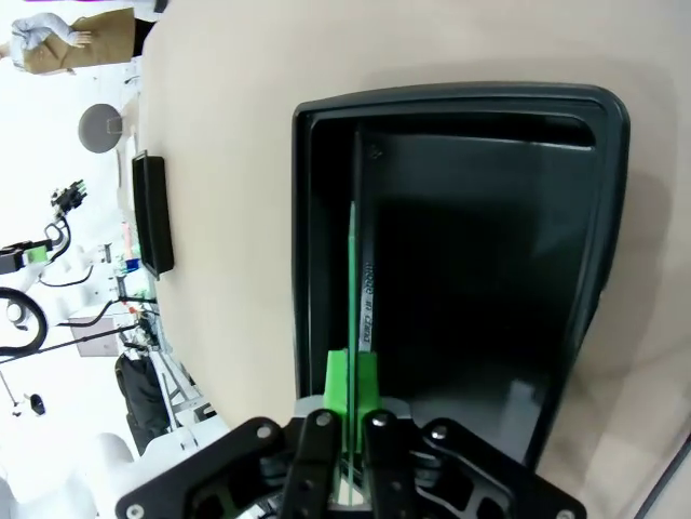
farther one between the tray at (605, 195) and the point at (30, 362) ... The point at (30, 362)
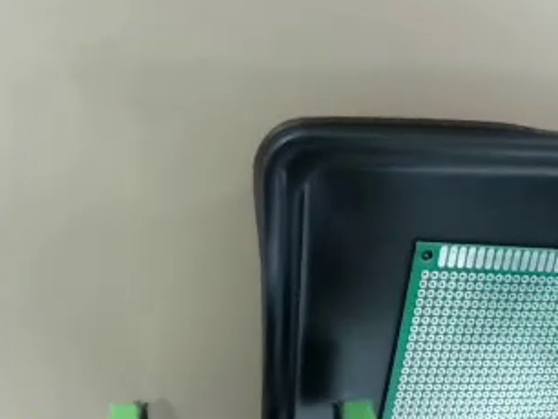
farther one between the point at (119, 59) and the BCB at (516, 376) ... The BCB at (516, 376)
